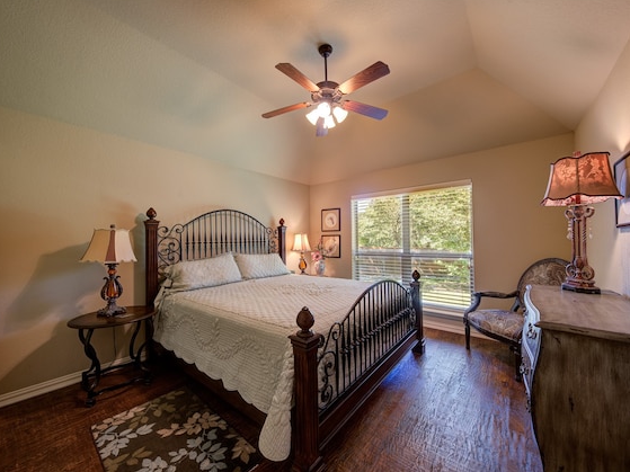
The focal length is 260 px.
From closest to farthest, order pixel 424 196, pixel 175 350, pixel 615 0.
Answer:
1. pixel 615 0
2. pixel 175 350
3. pixel 424 196

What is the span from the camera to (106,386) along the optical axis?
7.65 feet

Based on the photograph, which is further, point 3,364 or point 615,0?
point 3,364

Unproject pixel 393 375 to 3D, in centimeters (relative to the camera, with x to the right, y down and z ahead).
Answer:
(76, 135, 255)

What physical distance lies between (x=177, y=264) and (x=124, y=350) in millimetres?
1025

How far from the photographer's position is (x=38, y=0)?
5.88 feet

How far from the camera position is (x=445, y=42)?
2322 millimetres

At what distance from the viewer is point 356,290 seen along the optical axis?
2.78 meters

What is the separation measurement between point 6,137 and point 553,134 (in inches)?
211

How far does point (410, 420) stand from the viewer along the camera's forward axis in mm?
1911

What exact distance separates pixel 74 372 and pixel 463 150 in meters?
5.01

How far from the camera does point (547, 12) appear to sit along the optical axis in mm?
1631

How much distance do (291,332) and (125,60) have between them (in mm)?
2718

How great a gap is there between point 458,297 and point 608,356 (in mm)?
2751

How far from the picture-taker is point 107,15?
1989mm

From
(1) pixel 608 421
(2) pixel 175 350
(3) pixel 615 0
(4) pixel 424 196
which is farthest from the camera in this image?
(4) pixel 424 196

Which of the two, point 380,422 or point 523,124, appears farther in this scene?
point 523,124

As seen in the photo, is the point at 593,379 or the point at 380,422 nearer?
the point at 593,379

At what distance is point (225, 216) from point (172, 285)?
1.34 metres

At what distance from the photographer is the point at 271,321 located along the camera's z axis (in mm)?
1751

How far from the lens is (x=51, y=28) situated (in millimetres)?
1930

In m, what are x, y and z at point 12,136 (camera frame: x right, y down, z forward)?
(-2.57, -0.84, 2.17)

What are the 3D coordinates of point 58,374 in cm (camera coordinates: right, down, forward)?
(-233, 125, 232)
